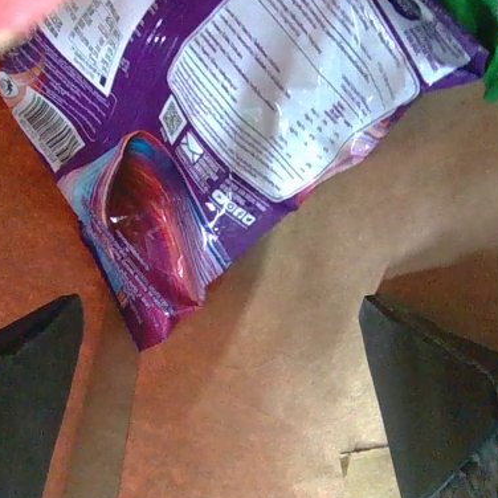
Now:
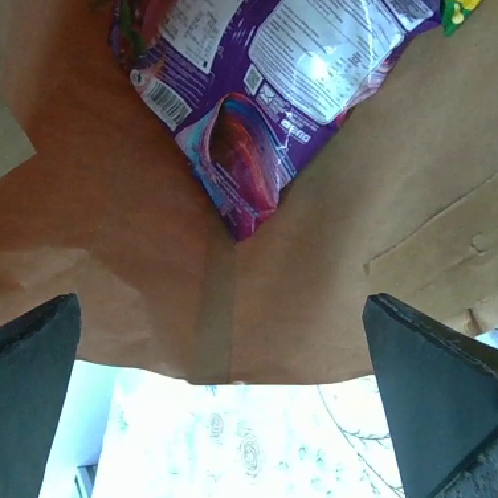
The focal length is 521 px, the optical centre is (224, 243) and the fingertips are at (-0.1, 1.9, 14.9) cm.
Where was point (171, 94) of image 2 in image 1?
[55, 116]
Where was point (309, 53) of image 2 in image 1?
[261, 95]
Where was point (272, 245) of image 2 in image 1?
[191, 362]
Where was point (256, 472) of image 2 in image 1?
out of view
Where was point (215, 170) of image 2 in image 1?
[113, 240]
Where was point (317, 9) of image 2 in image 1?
[280, 25]
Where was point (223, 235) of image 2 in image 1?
[121, 336]
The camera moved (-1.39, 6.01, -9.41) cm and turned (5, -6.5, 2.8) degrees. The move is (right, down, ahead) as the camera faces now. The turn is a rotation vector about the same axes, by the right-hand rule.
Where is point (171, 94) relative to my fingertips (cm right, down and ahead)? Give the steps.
Same point in image 1: (55, 116)
Lens distortion: small
Corrected for the turn = (55, 116) rotated by (-5, 6.5, -2.8) degrees = (116, 173)
Disparity in y = 173 - 94 = 79 px
Pixels from centre = 173 - 243 = -70 px
Depth = (focal length × move down - pixels from centre × move ahead) / disparity = (521 × 6.01 - (-70) × (-9.41)) / 79 = (3131.21 - 658.7) / 79 = 2472.51 / 79 = 31.3 cm
Right of the camera = (x - centre x) × depth / focal length = (171 - 224) × 31.3 / 521 = -3.2 cm
Down from the camera = (y - centre y) × depth / focal length = (94 - 243) × 31.3 / 521 = -9.0 cm
From the fingertips = (right, down, depth) - fingertips = (-3.2, -9.0, 31.3) - (-0.1, 1.9, 14.9) = (-3.1, -10.9, 16.4) cm
Between the fingers? no
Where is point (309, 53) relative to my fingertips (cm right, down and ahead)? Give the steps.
Same point in image 1: (261, 95)
Lens distortion: small
Corrected for the turn = (261, 95) rotated by (-5, 6.5, -2.8) degrees = (314, 138)
Disparity in y = 138 - 53 = 85 px
Pixels from centre = 138 - 243 = -105 px
Depth = (focal length × move down - pixels from centre × move ahead) / disparity = (521 × 6.01 - (-105) × (-9.41)) / 85 = (3131.21 - 988.05) / 85 = 2143.16 / 85 = 25.2 cm
Right of the camera = (x - centre x) × depth / focal length = (309 - 224) × 25.2 / 521 = 4.1 cm
Down from the camera = (y - centre y) × depth / focal length = (53 - 243) × 25.2 / 521 = -9.2 cm
From the fingertips = (right, down, depth) - fingertips = (4.1, -9.2, 25.2) - (-0.1, 1.9, 14.9) = (4.2, -11.1, 10.3) cm
Between the fingers? no
